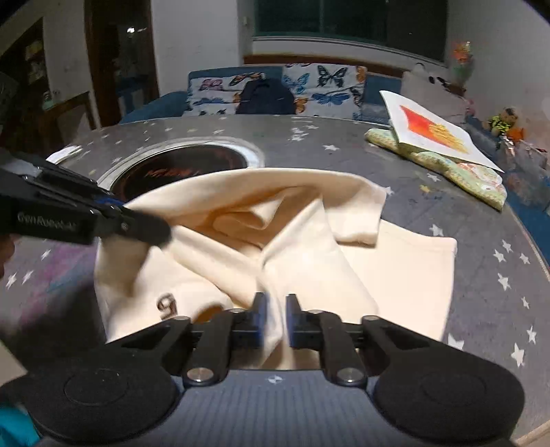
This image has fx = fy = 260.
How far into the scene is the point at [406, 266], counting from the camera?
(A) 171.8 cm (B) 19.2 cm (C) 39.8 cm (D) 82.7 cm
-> (B) 19.2 cm
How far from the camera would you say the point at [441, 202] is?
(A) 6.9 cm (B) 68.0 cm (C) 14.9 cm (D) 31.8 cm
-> (D) 31.8 cm
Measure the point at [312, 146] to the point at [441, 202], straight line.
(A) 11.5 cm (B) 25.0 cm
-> (B) 25.0 cm
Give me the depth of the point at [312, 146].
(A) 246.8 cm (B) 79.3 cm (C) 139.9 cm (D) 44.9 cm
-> (D) 44.9 cm
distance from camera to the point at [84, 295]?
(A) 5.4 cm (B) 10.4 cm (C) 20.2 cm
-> (C) 20.2 cm
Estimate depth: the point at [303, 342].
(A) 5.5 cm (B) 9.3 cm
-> (B) 9.3 cm
